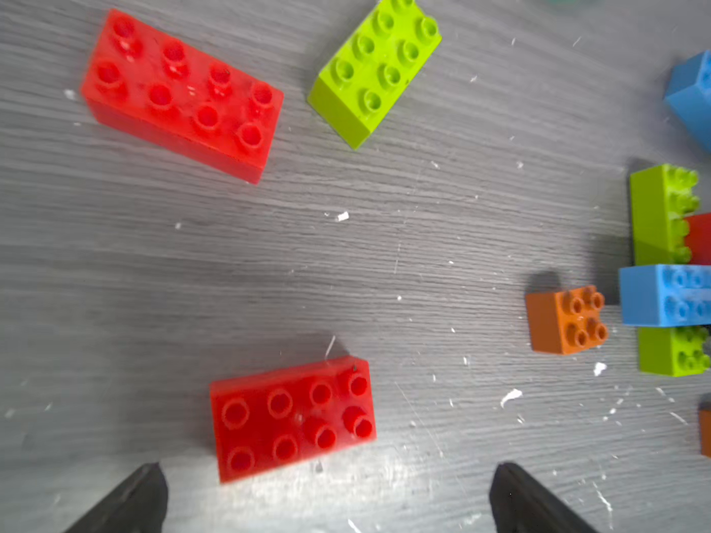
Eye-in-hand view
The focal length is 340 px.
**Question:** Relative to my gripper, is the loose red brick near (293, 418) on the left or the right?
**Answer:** For the loose red brick near (293, 418), it's left.

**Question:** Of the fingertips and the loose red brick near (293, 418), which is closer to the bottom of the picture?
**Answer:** The fingertips are closer to the bottom edge than the loose red brick near (293, 418).

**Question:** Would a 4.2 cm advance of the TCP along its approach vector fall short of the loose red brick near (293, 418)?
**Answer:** no

